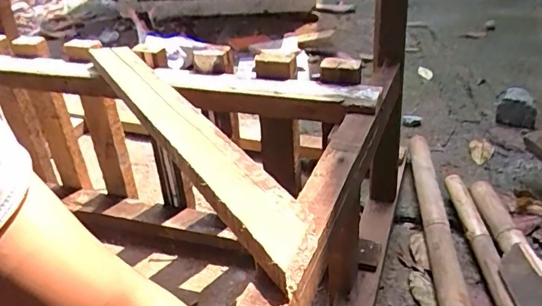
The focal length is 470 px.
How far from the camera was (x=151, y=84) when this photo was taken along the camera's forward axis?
0.67 metres

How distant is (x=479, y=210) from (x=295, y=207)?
2.125ft

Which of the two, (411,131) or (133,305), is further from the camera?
(411,131)

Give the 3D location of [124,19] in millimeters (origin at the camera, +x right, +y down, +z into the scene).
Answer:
(-679, -617, 2185)

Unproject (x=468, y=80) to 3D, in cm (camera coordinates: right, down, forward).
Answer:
(68.3, -25.0, 160.6)

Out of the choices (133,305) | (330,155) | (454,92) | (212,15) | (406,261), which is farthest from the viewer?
(212,15)

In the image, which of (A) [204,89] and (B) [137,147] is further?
(B) [137,147]

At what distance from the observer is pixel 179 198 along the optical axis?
948 mm

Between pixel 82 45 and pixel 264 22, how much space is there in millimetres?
1313

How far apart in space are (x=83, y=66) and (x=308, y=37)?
1239 mm

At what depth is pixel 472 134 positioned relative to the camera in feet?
4.07

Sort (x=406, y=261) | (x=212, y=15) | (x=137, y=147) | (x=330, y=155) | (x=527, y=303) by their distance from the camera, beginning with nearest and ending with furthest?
1. (x=330, y=155)
2. (x=527, y=303)
3. (x=406, y=261)
4. (x=137, y=147)
5. (x=212, y=15)

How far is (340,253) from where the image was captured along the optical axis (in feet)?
2.40

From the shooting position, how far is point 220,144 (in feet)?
1.67

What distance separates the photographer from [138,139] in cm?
120.5

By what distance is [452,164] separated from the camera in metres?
1.16

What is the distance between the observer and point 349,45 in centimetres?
203.1

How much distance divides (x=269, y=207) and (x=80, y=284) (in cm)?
19.9

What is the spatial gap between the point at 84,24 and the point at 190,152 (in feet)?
6.83

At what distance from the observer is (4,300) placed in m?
0.25

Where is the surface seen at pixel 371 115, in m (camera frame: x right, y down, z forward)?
(0.139, -0.052, 0.642)

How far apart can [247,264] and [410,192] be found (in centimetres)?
42.6

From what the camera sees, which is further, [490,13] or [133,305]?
[490,13]
